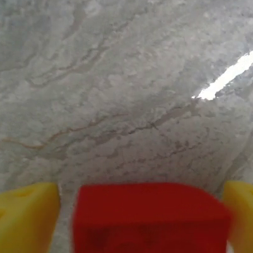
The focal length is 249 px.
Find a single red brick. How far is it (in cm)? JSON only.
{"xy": [148, 215], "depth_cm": 7.0}
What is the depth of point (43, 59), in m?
0.08
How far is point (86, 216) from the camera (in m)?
0.07
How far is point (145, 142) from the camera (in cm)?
9.1
